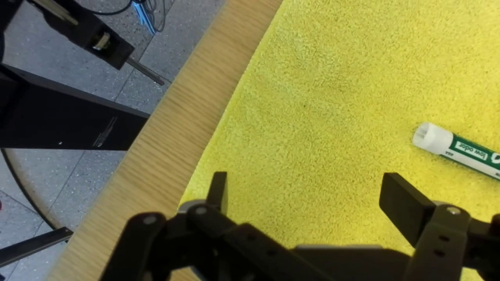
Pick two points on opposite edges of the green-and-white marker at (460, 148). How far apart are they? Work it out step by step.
True span ≈ 1.6 cm
Edges: (455, 161), (464, 139)
Span in the image = √((464 - 455)² + (161 - 139)²) = 24 px
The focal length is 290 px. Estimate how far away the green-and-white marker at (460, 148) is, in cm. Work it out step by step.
Depth = focal length · true span / span in the image = 290 · 1.6 / 24 = 19.3 cm
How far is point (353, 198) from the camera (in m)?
0.211
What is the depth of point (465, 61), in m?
0.208
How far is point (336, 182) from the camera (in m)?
0.211
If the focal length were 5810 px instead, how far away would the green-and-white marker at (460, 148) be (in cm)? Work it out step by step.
Depth = focal length · true span / span in the image = 5810 · 1.6 / 24 = 387.3 cm
